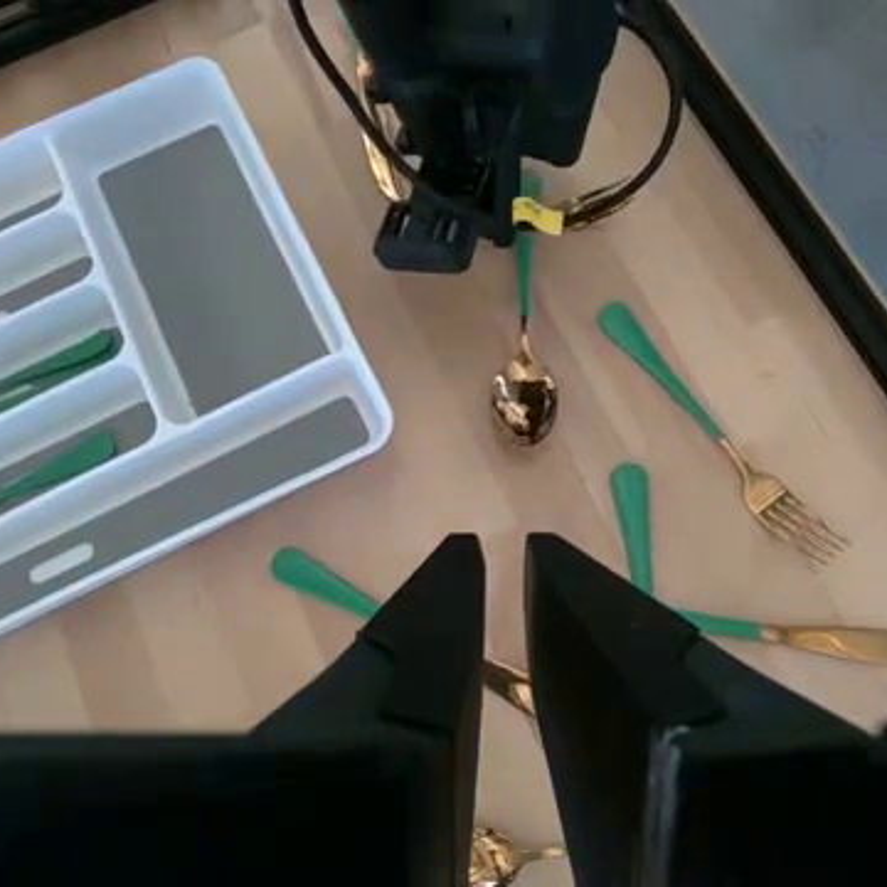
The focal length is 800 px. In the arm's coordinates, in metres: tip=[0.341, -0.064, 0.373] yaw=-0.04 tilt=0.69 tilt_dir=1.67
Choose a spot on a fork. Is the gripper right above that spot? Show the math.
Fork: at (745, 469)
Going straight down, the gripper lands at: (524, 683)
Error right in the image ≈ 0.138 m
Error up in the image ≈ 0.125 m
Image right, in the arm's axes = (cos(yaw), sin(yaw)) = (cos(-0.04), sin(-0.04)) = (0.999, -0.040)
Image up, in the arm's axes = (-sin(yaw), cos(yaw)) = (0.040, 0.999)
Move = error right × image right + error up × image up = 0.138 × (0.999, -0.040) + 0.125 × (0.040, 0.999) = (0.143, 0.119) m
Target = tip + move = (0.341, -0.064) + (0.143, 0.119) = (0.484, 0.055) m
Length of the move = √(0.143² + 0.119²) = 0.186 m
Lined up (within 0.02 m)? 0.186 ≥ 0.02, so no
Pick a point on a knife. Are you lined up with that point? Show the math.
Knife: at (856, 646)
Going straight down, the gripper lands at: (524, 683)
Error right in the image ≈ 0.190 m
Error up in the image ≈ 0.020 m
Image right, in the arm's axes = (cos(yaw), sin(yaw)) = (cos(-0.04), sin(-0.04)) = (0.999, -0.040)
Image up, in the arm's axes = (-sin(yaw), cos(yaw)) = (0.040, 0.999)
Move = error right × image right + error up × image up = 0.190 × (0.999, -0.040) + 0.020 × (0.040, 0.999) = (0.191, 0.012) m
Target = tip + move = (0.341, -0.064) + (0.191, 0.012) = (0.532, -0.052) m
Length of the move = √(0.191² + 0.012²) = 0.191 m
Lined up (within 0.02 m)? 0.191 ≥ 0.02, so no
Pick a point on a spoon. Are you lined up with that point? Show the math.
Spoon: at (523, 392)
Going straight down, the gripper lands at: (524, 683)
Error right in the image ≈ 0.005 m
Error up in the image ≈ 0.175 m
Image right, in the arm's axes = (cos(yaw), sin(yaw)) = (cos(-0.04), sin(-0.04)) = (0.999, -0.040)
Image up, in the arm's axes = (-sin(yaw), cos(yaw)) = (0.040, 0.999)
Move = error right × image right + error up × image up = 0.005 × (0.999, -0.040) + 0.175 × (0.040, 0.999) = (0.012, 0.175) m
Target = tip + move = (0.341, -0.064) + (0.012, 0.175) = (0.353, 0.111) m
Length of the move = √(0.012² + 0.175²) = 0.175 m
Lined up (within 0.02 m)? 0.175 ≥ 0.02, so no
